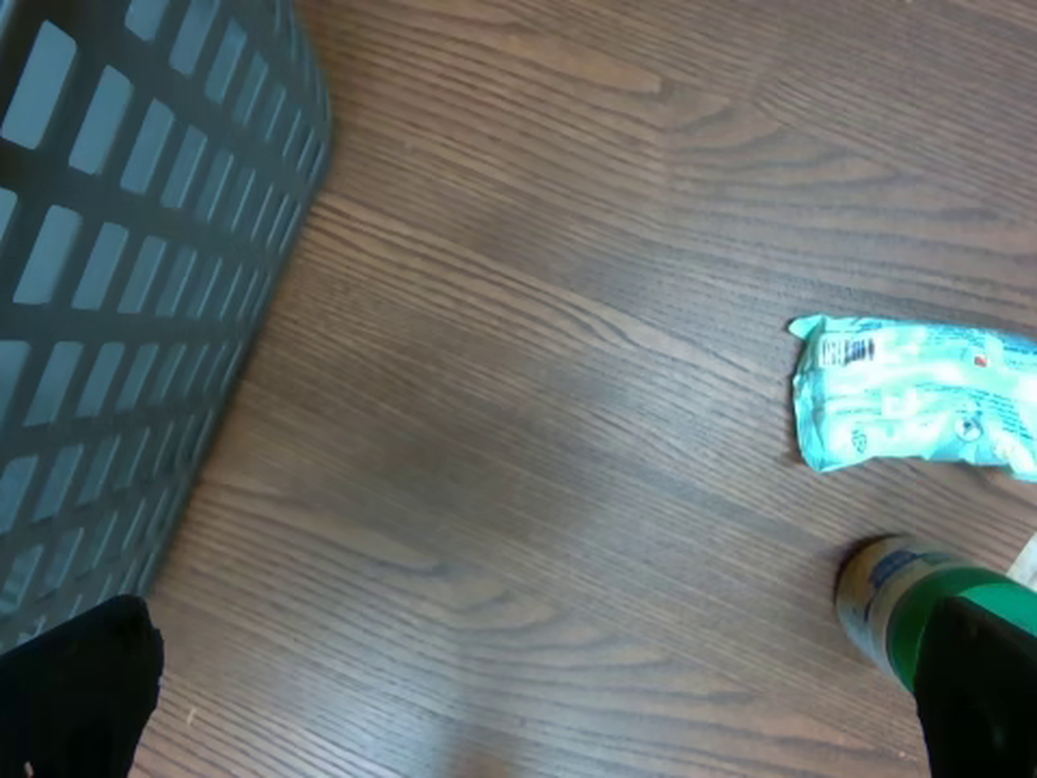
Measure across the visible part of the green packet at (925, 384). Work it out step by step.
True size ≈ 6.6 cm
Endpoints: (922, 458), (929, 324)
Size in pixels = √((929 - 922)² + (458 - 324)²) = 134 px
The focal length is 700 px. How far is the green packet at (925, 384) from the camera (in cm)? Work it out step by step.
Depth = focal length · true size / size in pixels = 700 · 6.6 / 134 = 34.5 cm
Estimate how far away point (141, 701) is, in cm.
9.7
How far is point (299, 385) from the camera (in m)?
0.390
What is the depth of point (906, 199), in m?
0.364
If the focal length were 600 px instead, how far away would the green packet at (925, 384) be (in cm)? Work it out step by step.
Depth = focal length · true size / size in pixels = 600 · 6.6 / 134 = 29.6 cm
